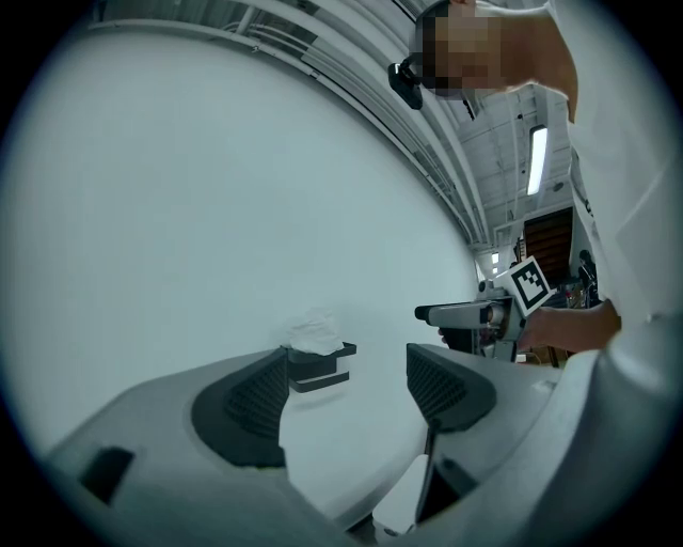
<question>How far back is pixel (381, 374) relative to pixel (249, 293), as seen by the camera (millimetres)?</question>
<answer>Compared with pixel (249, 293), pixel (381, 374) is farther from the lens by 226 millimeters.</answer>
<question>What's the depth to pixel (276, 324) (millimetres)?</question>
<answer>Pixel (276, 324) sits 361 millimeters from the camera.</answer>
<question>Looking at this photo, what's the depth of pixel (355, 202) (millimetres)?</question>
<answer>The range from the camera to pixel (355, 202) is 667 millimeters.</answer>
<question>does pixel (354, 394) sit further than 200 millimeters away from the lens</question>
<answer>yep</answer>
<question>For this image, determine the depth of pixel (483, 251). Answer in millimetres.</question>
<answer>In camera coordinates, pixel (483, 251) has a depth of 3576 millimeters.</answer>
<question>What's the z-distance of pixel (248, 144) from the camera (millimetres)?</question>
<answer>By my estimate, pixel (248, 144) is 383 millimeters from the camera.</answer>
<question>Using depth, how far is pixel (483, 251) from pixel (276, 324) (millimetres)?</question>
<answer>The straight-line distance between pixel (483, 251) and pixel (276, 324) is 5198 millimeters.</answer>
